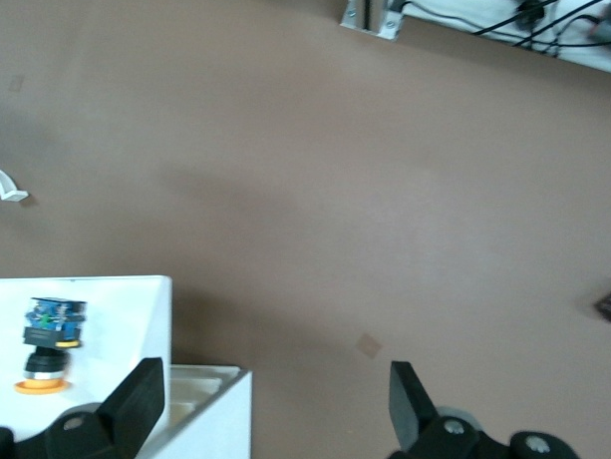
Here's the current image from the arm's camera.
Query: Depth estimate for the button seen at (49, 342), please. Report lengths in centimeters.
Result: 32.6
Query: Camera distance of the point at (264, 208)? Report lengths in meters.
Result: 0.558
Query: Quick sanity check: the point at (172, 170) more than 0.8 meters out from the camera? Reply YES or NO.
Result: NO
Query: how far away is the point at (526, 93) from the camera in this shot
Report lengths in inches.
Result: 20.5
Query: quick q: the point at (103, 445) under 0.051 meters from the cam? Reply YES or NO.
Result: NO
